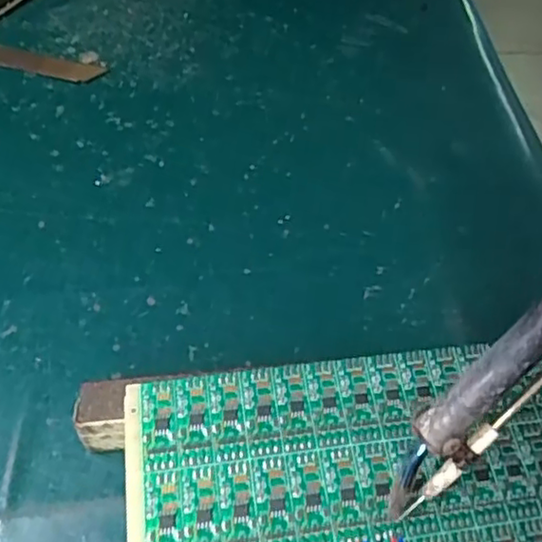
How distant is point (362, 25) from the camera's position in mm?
428

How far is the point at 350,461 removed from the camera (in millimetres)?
219

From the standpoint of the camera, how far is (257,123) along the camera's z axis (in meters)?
0.366

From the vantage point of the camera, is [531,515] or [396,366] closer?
[531,515]

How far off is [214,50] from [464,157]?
0.558 feet

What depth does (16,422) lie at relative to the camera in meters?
0.253

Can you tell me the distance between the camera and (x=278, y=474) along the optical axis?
0.708 ft

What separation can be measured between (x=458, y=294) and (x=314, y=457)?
0.401ft

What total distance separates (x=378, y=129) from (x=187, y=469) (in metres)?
0.230

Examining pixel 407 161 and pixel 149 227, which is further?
pixel 407 161

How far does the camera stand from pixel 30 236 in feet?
1.005

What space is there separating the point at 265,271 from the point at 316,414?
9.4 centimetres

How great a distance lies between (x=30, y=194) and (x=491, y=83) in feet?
0.948

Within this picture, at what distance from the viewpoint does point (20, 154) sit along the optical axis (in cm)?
33.7

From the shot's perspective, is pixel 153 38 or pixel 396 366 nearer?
pixel 396 366

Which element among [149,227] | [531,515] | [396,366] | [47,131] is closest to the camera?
[531,515]

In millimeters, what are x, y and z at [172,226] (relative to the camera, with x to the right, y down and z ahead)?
(-49, -22, 316)

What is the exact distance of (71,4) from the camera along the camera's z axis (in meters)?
0.420

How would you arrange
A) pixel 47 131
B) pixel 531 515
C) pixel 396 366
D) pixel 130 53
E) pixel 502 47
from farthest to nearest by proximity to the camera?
1. pixel 502 47
2. pixel 130 53
3. pixel 47 131
4. pixel 396 366
5. pixel 531 515

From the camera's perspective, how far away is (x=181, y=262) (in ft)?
0.997

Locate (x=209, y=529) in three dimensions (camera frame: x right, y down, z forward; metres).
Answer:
(-0.020, 0.083, 0.205)

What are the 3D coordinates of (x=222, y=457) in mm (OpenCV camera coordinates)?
(-17, 64, 218)

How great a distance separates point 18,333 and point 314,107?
8.20 inches
